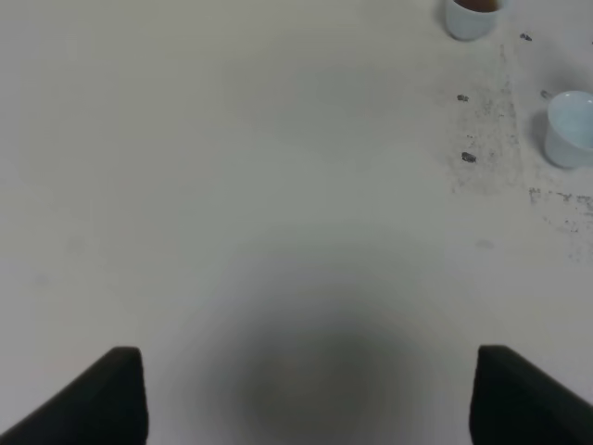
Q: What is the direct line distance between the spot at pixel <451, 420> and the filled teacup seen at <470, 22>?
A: about 42cm
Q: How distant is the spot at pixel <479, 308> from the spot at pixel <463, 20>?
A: about 25cm
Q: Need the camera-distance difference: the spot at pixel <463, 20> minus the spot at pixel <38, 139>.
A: about 7cm
